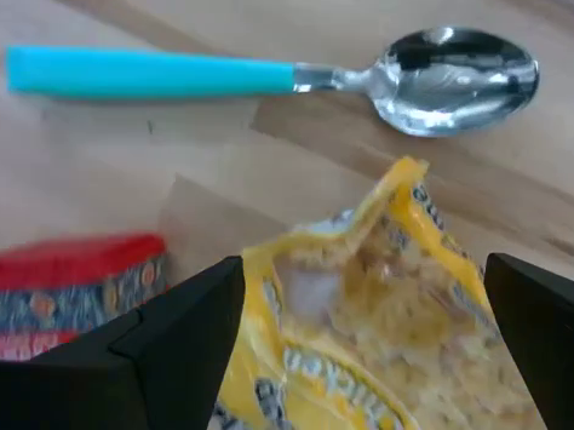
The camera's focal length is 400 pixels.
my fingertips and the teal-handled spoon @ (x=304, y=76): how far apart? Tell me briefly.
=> About 8.2 centimetres straight-line.
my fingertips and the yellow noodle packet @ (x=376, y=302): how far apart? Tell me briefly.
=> About 1.8 centimetres straight-line.
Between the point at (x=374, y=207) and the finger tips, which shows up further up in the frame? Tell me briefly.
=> The point at (x=374, y=207) is further up in the frame.
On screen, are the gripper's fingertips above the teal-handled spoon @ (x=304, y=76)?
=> No.
